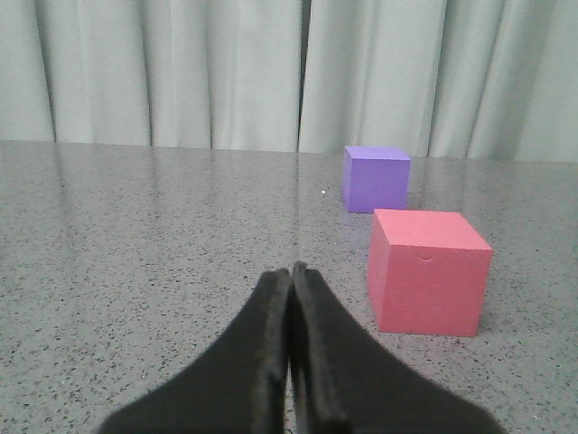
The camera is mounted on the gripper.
[request] How much depth separates pixel (62, 410) from pixel (333, 135)? Report lengths in mm. Just the number.
[reply] 522
[request] Check which of pixel (499, 206) and pixel (19, 42) is farther from the camera.
[reply] pixel (19, 42)
[request] Quick sanity check: pixel (336, 204) more than 600 mm out from the camera?
[reply] no
